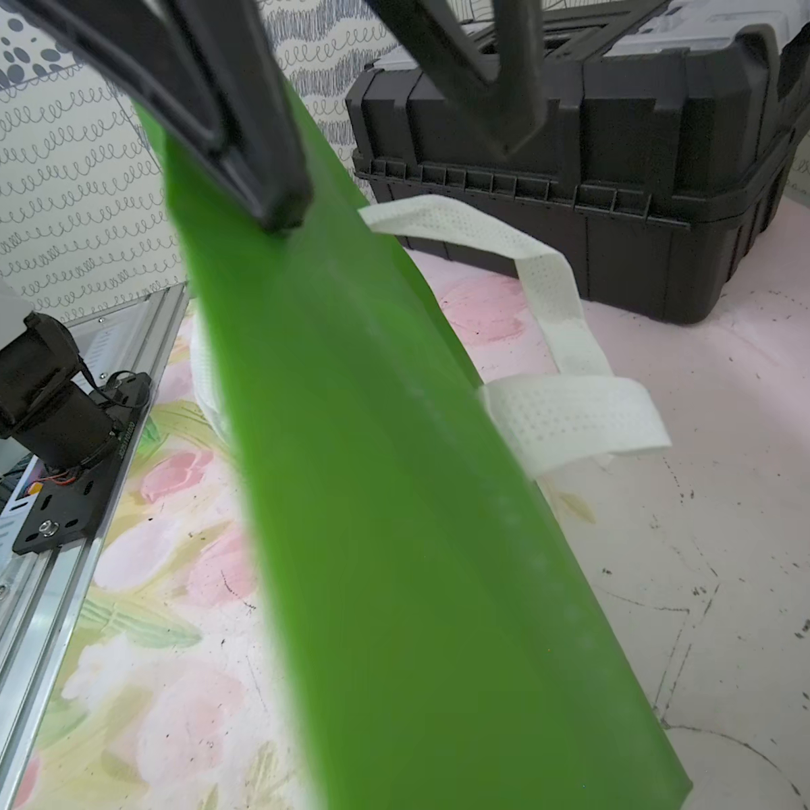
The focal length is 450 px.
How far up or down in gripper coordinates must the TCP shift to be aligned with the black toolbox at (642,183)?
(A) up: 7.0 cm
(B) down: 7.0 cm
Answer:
(A) up: 7.0 cm
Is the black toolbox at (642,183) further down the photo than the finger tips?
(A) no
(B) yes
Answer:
(A) no
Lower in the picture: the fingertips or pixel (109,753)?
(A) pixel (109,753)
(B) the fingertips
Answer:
(A) pixel (109,753)
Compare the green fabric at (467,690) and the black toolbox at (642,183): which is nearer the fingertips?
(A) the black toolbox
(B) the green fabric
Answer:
(B) the green fabric
